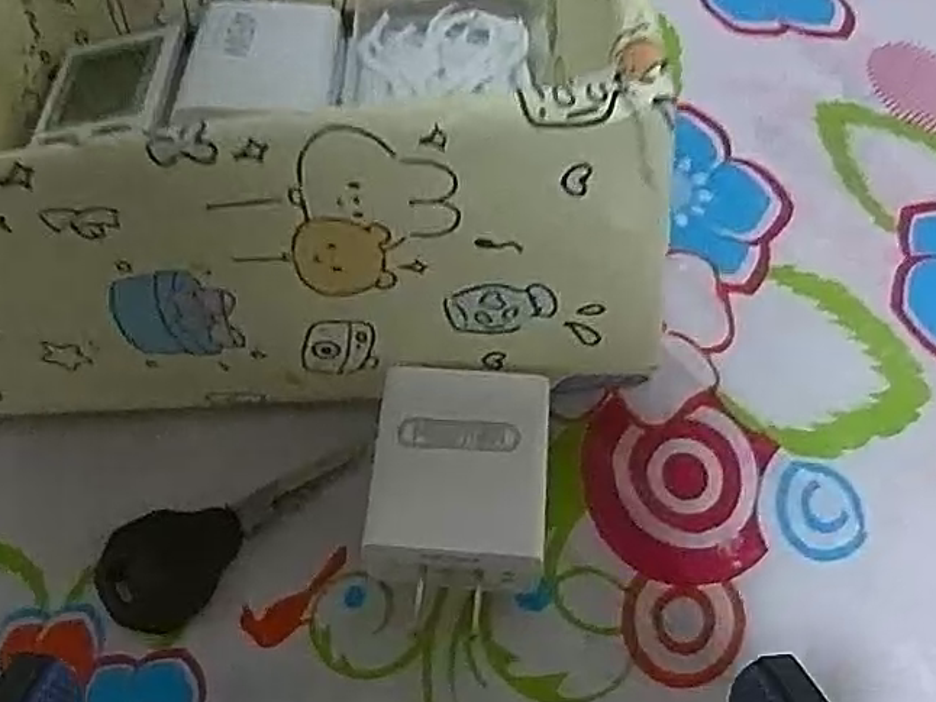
the white adapter at (462, 442) est. width: 3.8 cm
the box at (229, 259) camera range: 17.2 cm
the white adapter at (462, 442) distance to camera: 19.9 cm
